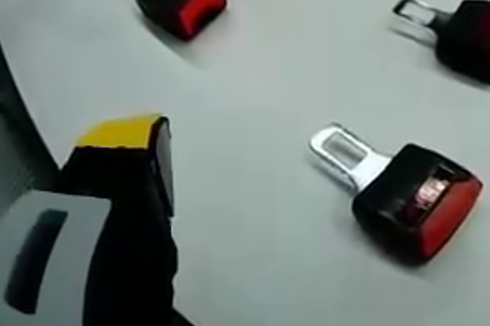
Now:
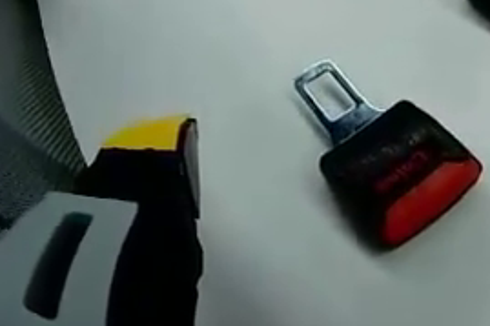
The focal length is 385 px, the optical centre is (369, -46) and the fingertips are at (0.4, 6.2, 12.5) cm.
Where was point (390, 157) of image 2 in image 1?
[411, 188]
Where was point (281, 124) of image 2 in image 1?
[304, 182]
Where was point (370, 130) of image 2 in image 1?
[386, 172]
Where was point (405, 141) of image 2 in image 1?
[418, 175]
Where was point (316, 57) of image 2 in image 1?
[323, 122]
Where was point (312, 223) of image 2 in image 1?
[349, 257]
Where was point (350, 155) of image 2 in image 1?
[379, 193]
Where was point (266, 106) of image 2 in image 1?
[286, 168]
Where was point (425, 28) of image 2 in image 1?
[403, 84]
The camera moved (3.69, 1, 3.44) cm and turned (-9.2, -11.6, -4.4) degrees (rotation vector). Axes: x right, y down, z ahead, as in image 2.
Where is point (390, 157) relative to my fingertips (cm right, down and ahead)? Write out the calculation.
Same point in image 1: (411, 188)
Lens distortion: noticeable, but triangulation still works here
Corrected for the turn = (411, 188) rotated by (9.2, 11.6, 4.4) degrees = (471, 122)
Shift in x = 471 - 390 = 81 px
Pixels from centre = 471 - 369 = 102 px
Depth = (focal length · move right - pixels from centre · move ahead) / shift = (385 · 3.69 - 102 · 3.44) / 81 = (1420.65 - 350.88) / 81 = 1069.77 / 81 = 13.2 cm
Right of the camera ≈ 0.8 cm
Down from the camera ≈ 7.7 cm
Offset = (right, down, depth) - fingertips = (0.8, 7.7, 13.2) - (0.4, 6.2, 12.5) = (0.4, 1.5, 0.7) cm
Is that point where the fingertips would close? maybe
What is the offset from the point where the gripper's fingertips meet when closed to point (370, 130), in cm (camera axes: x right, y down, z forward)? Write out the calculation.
Same point in image 1: (386, 172)
Lens distortion: noticeable, but triangulation still works here
Corrected for the turn = (386, 172) rotated by (9.2, 11.6, 4.4) degrees = (448, 104)
Shift in x = 448 - 370 = 78 px
Pixels from centre = 448 - 369 = 79 px
Depth = (focal length · move right - pixels from centre · move ahead) / shift = (385 · 3.69 - 79 · 3.44) / 78 = (1420.65 - 271.76) / 78 = 1148.89 / 78 = 14.7 cm
Right of the camera ≈ 0.0 cm
Down from the camera ≈ 7.3 cm
Offset = (right, down, depth) - fingertips = (0.0, 7.3, 14.7) - (0.4, 6.2, 12.5) = (-0.4, 1.1, 2.2) cm
Is that point where the fingertips would close? no
